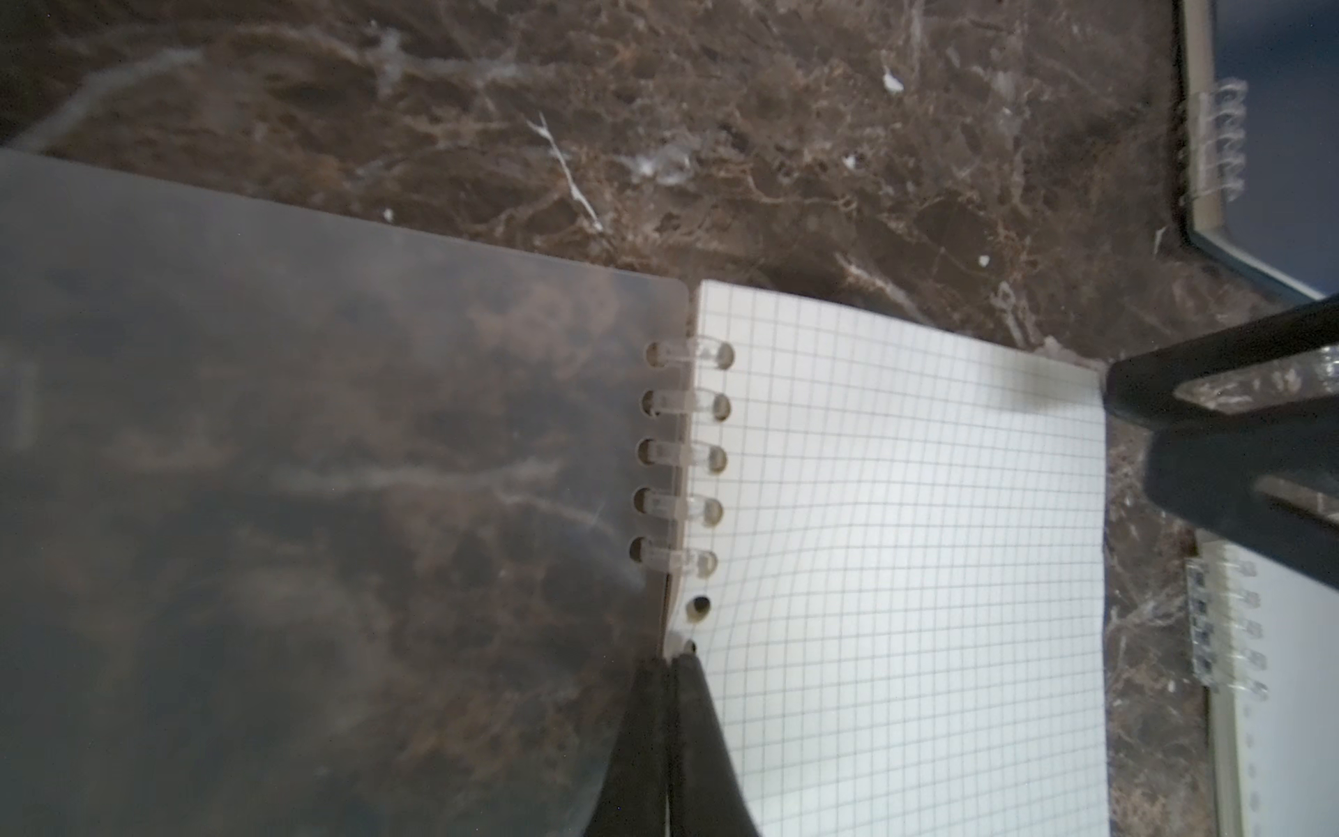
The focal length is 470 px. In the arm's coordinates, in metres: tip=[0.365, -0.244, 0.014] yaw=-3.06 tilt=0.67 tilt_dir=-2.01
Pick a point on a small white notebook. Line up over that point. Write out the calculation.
Small white notebook: at (895, 637)
Where the gripper would land: (657, 672)
Error right in the picture: about 0.062 m
Error up in the picture: about 0.001 m
Picture right, in the arm's axes = (cos(yaw), sin(yaw)) = (cos(-3.06), sin(-3.06)) = (-0.997, -0.082)
Picture up, in the arm's axes = (-sin(yaw), cos(yaw)) = (0.082, -0.997)
Move = error right * picture right + error up * picture up = 0.062 * (-0.997, -0.082) + 0.001 * (0.082, -0.997) = (-0.062, -0.006) m
Target = tip + move = (0.365, -0.244) + (-0.062, -0.006) = (0.303, -0.250) m
Distance to move = sqrt((-0.062)^2 + (-0.006)^2) = 0.062 m
Lined up already (within 0.02 m)? 0.062 >= 0.02, so no
